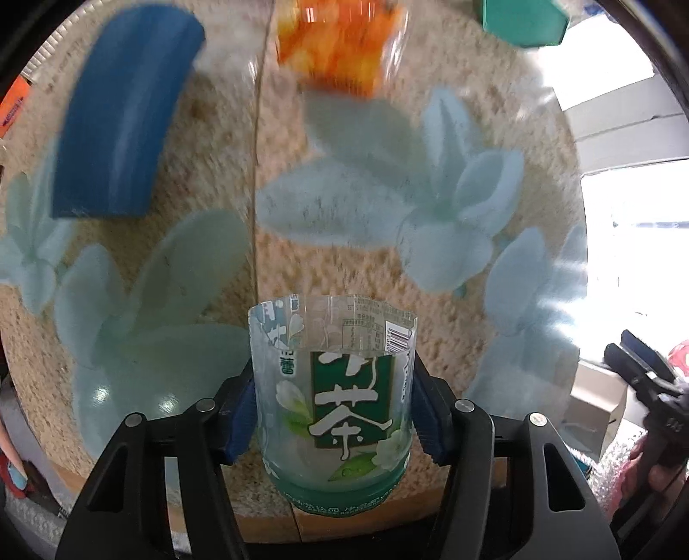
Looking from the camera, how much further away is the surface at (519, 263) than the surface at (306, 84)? 3.9 centimeters
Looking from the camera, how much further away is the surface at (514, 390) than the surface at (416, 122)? 3.7 centimeters
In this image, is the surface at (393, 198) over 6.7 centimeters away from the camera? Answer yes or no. yes
